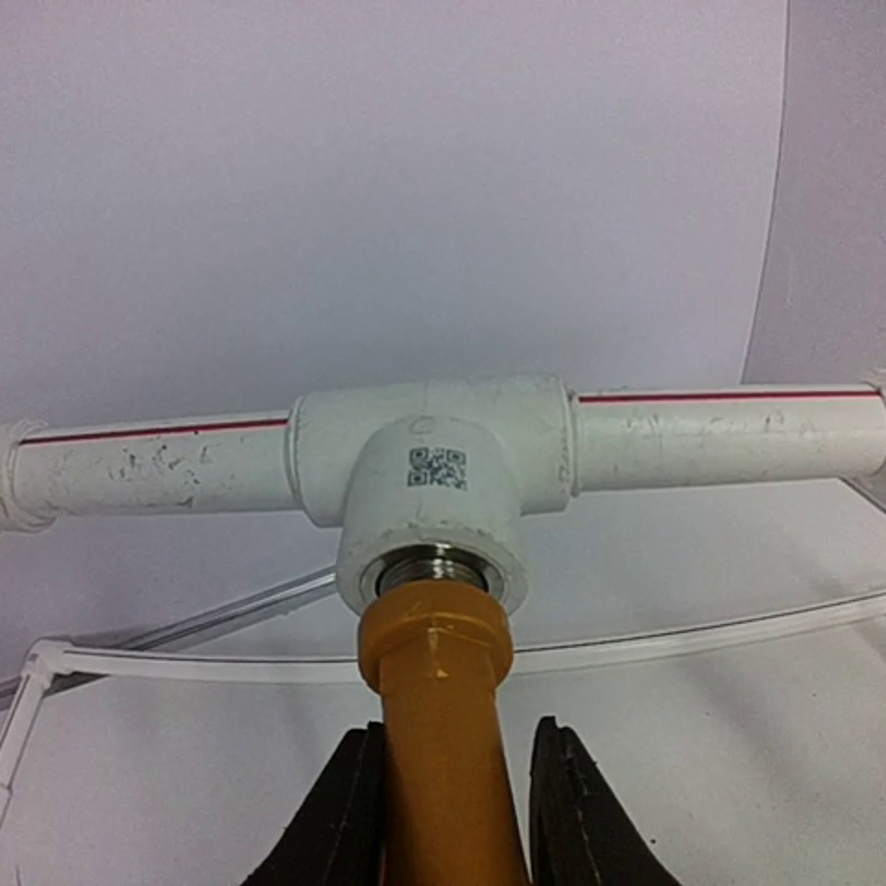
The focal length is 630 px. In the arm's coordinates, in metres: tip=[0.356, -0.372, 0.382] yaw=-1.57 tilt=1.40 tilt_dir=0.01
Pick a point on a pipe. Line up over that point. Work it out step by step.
Pipe: at (748, 434)
Going straight down, the gripper lands at: (469, 750)
Gap right in the image ≈ 0.066 m
Gap up in the image ≈ 0.067 m
Image right, in the arm's axes = (cos(yaw), sin(yaw)) = (cos(-1.57), sin(-1.57)) = (0.001, -1.000)
Image up, in the arm's axes = (-sin(yaw), cos(yaw)) = (1.000, 0.001)
Move = gap right * image right + gap up * image up = 0.066 * (0.001, -1.000) + 0.067 * (1.000, 0.001) = (0.067, -0.066) m
New position = tip + move = (0.356, -0.372) + (0.067, -0.066) = (0.423, -0.438) m
Length of the move = sqrt(0.067^2 + (-0.066)^2) = 0.094 m
Lined up before the move (within 0.02 m)? 0.094 >= 0.02, so no
